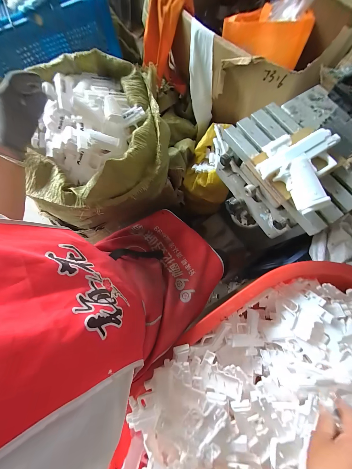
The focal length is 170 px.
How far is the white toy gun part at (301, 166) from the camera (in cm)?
26.9
